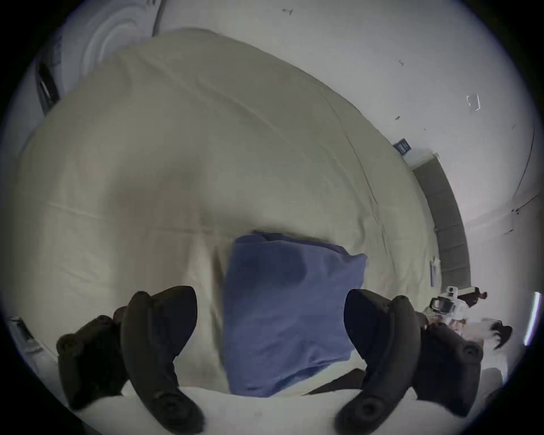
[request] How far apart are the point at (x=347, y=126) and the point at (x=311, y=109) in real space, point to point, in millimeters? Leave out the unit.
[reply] 195
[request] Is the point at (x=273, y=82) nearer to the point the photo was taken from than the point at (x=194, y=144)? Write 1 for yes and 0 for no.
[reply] 0
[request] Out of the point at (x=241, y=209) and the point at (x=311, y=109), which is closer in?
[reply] point at (x=241, y=209)
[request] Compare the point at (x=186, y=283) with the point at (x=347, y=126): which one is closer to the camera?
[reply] point at (x=186, y=283)
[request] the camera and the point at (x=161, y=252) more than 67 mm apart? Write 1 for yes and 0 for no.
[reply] 1
